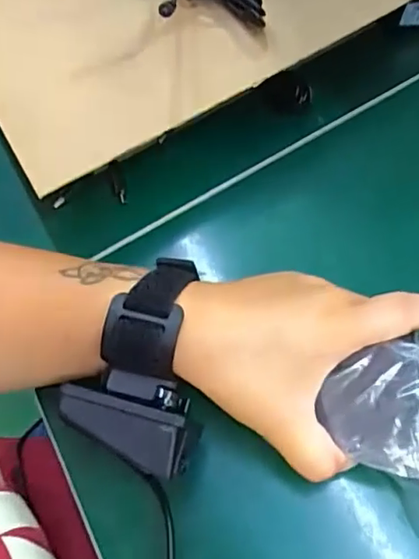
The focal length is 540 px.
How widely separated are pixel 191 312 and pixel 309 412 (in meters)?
0.07

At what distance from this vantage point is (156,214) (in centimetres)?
37.1

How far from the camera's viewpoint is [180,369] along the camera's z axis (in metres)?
0.26

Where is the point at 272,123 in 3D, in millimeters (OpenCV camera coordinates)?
(45, -114, 378)

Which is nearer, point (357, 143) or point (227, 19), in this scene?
point (227, 19)

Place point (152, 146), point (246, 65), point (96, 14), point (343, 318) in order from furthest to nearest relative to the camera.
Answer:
point (152, 146) → point (96, 14) → point (246, 65) → point (343, 318)

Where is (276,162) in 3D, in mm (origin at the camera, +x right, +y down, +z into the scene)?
(48, -85, 379)

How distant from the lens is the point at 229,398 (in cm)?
25.5

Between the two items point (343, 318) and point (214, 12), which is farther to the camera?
point (214, 12)

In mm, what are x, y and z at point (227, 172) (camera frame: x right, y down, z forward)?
(13, -75, 373)

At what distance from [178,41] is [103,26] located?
5.6 centimetres

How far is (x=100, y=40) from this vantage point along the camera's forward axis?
35.7 cm

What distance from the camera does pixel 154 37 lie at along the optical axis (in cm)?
34.9

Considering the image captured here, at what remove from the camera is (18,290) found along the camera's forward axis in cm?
28.6

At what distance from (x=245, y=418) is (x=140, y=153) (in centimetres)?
21.9

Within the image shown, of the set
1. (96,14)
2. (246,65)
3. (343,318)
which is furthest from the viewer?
(96,14)

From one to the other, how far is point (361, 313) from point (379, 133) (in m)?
0.21

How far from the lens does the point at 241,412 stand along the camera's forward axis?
0.26 metres

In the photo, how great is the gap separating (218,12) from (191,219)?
0.14 metres

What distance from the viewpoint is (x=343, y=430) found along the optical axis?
0.25m

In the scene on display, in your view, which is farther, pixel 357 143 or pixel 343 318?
pixel 357 143

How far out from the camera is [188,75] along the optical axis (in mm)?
329

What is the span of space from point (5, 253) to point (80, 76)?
0.12 meters
